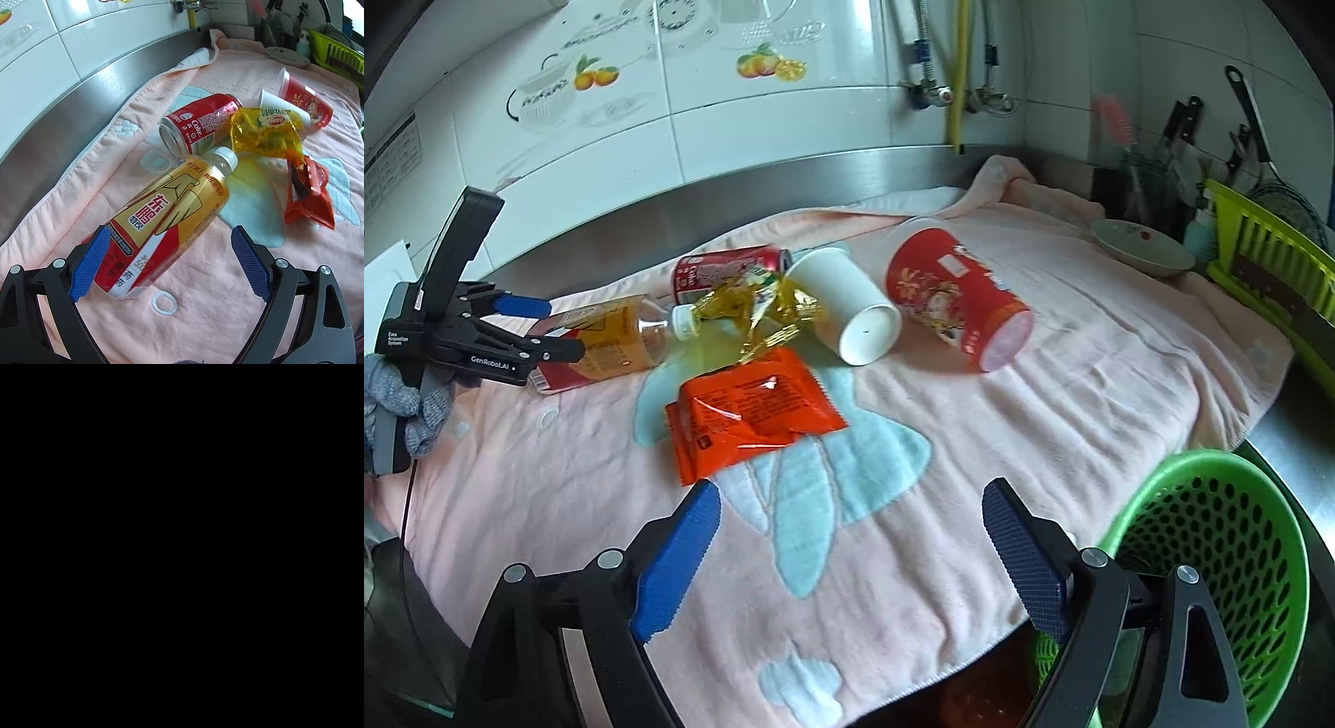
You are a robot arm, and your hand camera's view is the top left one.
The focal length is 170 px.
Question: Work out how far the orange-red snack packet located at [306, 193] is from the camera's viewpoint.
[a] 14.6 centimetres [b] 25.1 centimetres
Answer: a

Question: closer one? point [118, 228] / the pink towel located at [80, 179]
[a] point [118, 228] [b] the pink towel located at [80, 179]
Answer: a

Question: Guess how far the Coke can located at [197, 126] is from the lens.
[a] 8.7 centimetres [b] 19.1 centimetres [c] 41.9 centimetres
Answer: b

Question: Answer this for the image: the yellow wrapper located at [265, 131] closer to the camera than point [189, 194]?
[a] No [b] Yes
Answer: a

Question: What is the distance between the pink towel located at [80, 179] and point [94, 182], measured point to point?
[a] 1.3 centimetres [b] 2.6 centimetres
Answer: b

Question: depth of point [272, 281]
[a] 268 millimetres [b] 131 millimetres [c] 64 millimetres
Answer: c

